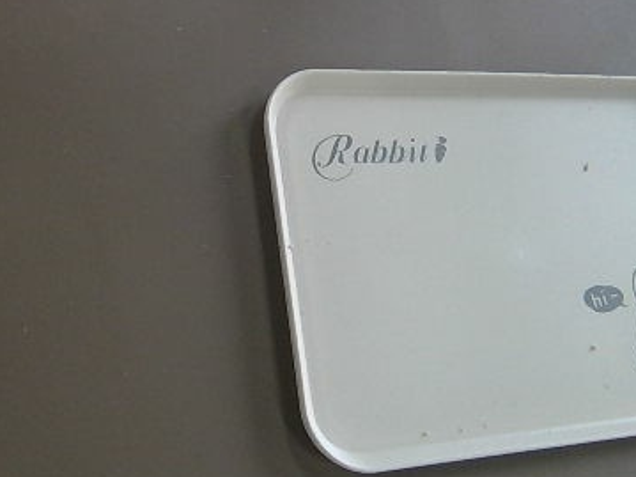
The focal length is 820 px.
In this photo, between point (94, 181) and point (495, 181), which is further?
point (495, 181)

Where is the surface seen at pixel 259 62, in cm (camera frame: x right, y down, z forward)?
(-3.4, -10.1, 47.0)

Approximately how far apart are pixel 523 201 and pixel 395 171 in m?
0.084

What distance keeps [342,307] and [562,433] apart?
142mm

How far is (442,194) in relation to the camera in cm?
48.8

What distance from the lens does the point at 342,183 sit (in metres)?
0.467

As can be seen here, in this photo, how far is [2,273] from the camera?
0.389 metres

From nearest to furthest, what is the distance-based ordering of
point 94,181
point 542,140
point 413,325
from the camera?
point 94,181 < point 413,325 < point 542,140

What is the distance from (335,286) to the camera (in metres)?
0.448

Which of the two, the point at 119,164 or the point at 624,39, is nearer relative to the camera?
the point at 119,164

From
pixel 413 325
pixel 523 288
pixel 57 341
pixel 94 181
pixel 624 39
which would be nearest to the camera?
pixel 57 341

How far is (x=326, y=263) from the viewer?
45.0cm

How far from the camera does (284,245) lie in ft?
1.430

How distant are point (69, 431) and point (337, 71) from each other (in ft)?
0.801

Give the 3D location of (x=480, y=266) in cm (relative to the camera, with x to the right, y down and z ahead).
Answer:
(9.3, 1.6, 48.5)

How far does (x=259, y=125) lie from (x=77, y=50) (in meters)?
0.107

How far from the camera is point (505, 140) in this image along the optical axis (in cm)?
51.5

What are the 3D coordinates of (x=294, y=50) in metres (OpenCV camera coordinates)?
(-0.014, -0.110, 0.481)

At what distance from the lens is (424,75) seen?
497 millimetres

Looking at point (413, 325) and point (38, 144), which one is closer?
point (38, 144)

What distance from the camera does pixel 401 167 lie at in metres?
0.483

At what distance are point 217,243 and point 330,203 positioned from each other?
7.0 cm

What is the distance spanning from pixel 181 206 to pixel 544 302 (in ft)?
0.720
